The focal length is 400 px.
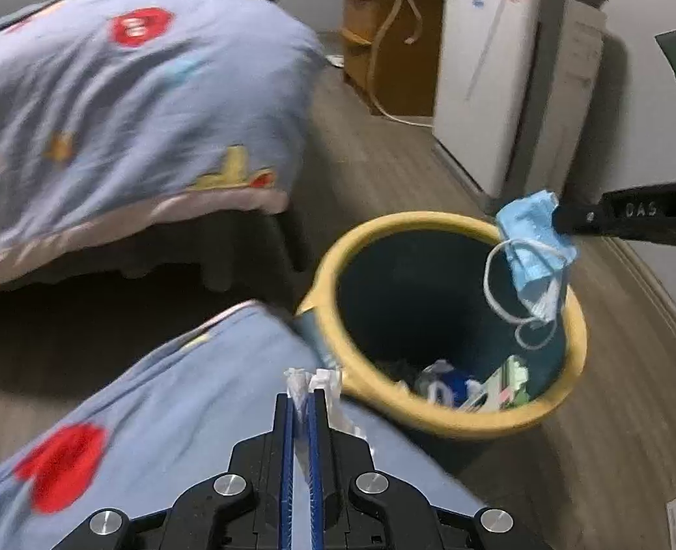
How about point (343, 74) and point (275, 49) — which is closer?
point (275, 49)

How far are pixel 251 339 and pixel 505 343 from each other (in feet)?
0.985

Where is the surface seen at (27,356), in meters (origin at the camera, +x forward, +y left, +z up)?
(0.561, 0.565, -0.140)

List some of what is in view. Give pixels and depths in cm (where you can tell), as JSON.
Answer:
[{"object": "cartoon-print blue quilt", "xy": [146, 438], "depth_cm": 26.3}, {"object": "clear crinkled plastic wrapper", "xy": [312, 382]}]

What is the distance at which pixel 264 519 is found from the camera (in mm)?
63

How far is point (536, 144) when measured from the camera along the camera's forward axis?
0.808 meters

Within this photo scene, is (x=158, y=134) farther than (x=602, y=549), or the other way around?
(x=602, y=549)

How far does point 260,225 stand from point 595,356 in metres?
0.633

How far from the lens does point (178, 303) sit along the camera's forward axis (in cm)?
67.5

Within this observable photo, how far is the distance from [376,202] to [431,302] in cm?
49.1

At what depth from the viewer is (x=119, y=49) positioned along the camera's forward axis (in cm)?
34.6

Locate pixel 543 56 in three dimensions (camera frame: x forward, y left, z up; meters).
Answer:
(0.658, -0.429, 0.454)

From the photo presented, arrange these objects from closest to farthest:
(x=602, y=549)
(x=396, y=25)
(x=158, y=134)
(x=158, y=134), (x=602, y=549), (x=396, y=25)

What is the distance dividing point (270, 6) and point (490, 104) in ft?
1.968

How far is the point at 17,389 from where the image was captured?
0.512 meters

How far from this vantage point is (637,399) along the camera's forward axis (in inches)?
21.95

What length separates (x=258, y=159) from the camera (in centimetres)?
33.5

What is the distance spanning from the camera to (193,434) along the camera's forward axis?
0.270m
